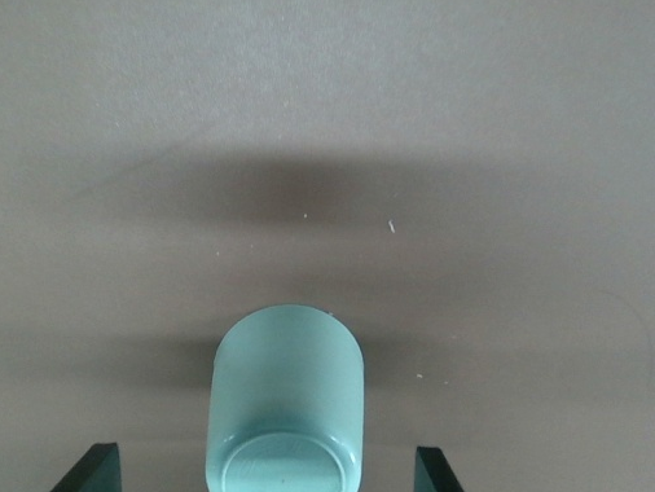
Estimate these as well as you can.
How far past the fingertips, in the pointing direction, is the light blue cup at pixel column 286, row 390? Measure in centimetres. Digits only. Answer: 1.8
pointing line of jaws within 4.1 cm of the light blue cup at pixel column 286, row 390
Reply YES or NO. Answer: YES
